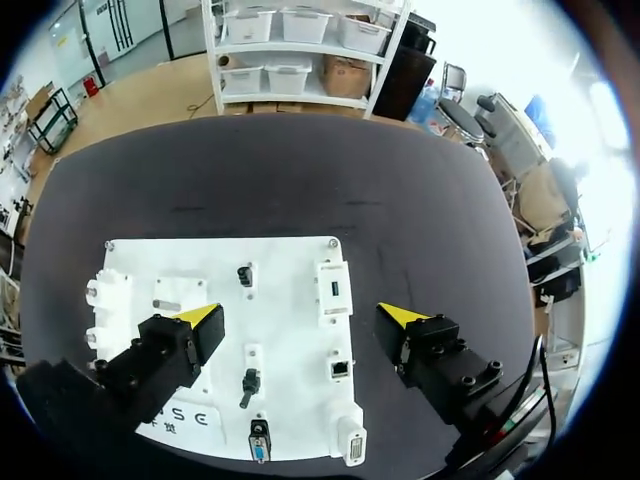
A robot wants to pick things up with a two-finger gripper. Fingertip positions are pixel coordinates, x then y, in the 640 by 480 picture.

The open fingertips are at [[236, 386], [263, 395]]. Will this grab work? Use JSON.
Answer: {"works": true}

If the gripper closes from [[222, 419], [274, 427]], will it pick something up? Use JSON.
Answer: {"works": false, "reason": "misses"}

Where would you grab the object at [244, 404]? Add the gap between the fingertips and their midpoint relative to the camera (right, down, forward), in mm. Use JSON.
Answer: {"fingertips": [[232, 385], [267, 395]], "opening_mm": 33, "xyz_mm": [-53, 141, 147]}

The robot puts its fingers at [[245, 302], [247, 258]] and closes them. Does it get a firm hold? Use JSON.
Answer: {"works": true}

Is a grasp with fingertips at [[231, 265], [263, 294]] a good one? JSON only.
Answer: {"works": true}

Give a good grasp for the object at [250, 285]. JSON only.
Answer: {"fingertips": [[231, 280], [264, 280]]}

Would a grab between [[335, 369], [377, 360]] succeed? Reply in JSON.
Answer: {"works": false, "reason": "finger_hits_object"}

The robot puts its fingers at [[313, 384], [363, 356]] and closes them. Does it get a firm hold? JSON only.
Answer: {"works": true}

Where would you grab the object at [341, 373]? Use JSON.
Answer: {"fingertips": [[313, 368], [358, 363]]}

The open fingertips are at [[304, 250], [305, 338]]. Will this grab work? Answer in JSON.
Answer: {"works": false, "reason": "slips"}

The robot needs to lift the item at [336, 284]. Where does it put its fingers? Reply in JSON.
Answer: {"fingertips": [[302, 293], [354, 289]]}

